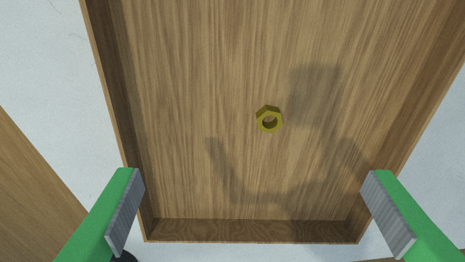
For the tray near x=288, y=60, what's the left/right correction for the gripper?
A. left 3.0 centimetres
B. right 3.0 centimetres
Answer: B. right 3.0 centimetres
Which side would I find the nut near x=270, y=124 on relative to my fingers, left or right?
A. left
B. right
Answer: B. right
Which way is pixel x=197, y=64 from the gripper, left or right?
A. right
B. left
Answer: B. left
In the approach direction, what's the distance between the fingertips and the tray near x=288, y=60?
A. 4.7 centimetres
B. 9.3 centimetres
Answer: B. 9.3 centimetres
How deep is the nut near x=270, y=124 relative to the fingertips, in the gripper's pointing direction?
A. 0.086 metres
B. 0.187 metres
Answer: A. 0.086 metres
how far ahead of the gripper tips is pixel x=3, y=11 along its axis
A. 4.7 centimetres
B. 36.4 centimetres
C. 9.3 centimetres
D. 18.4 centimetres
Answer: C. 9.3 centimetres
